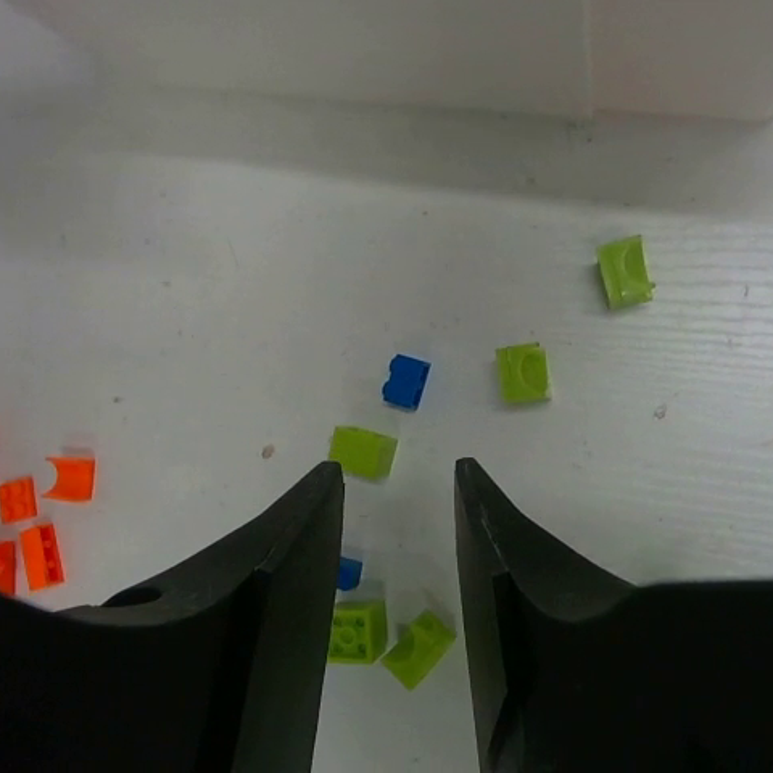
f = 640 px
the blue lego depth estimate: 202 millimetres.
